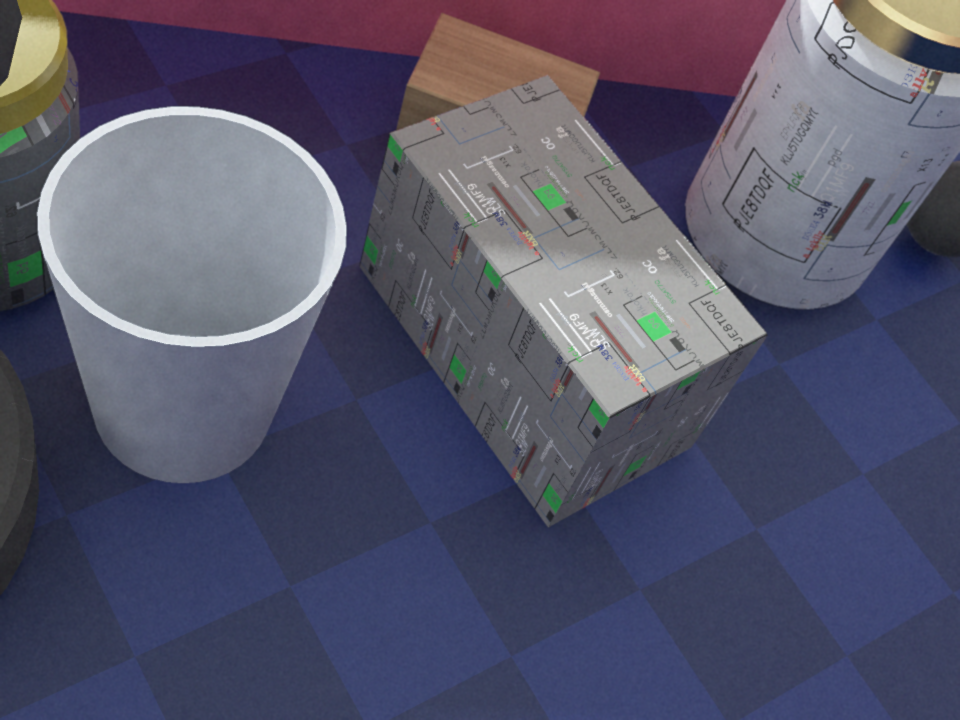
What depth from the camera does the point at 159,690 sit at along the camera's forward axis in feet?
1.39

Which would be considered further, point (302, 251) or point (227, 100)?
point (227, 100)

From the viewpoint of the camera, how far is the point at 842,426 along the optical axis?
1.744ft

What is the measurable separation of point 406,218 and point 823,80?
0.15 m

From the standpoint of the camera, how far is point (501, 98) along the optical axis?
0.48 m

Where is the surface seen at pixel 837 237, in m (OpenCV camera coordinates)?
(0.132, -0.045, 0.513)

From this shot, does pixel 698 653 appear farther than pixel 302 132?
No

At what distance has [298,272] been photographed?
437 mm

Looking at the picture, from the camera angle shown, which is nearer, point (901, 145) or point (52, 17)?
point (52, 17)

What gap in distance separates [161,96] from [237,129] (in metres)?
0.15

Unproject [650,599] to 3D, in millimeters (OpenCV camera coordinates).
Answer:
(58, 82, 474)

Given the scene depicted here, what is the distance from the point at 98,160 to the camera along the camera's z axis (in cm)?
40.8

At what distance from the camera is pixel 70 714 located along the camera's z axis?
0.41 m

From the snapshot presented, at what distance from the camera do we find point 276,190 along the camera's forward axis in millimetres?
429

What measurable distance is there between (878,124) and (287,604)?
25.1cm

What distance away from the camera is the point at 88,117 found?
1.760 feet

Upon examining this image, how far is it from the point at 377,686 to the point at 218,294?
14.1cm
